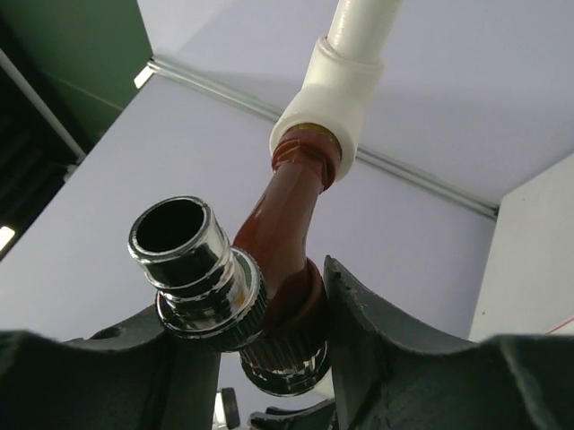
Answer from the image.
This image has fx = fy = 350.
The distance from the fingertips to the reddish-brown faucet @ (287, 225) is 1.4 inches.
